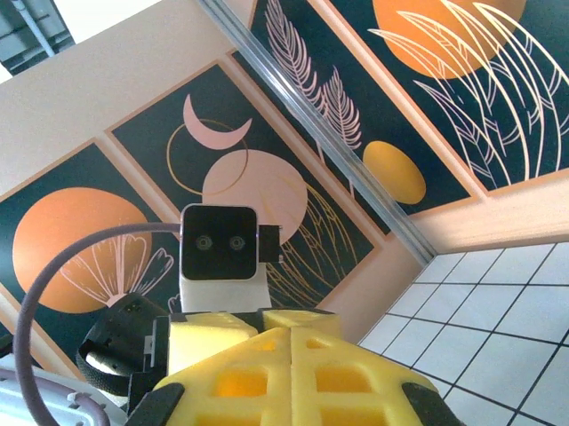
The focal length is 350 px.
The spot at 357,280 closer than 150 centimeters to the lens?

Yep.

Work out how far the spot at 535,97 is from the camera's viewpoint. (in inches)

About 18.7 inches.

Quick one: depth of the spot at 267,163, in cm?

About 85.9 centimeters.

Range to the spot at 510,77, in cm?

About 48.2 centimeters.

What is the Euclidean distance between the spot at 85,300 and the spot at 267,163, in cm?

About 49.4 centimeters.

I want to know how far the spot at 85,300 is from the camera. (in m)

About 0.712 meters.

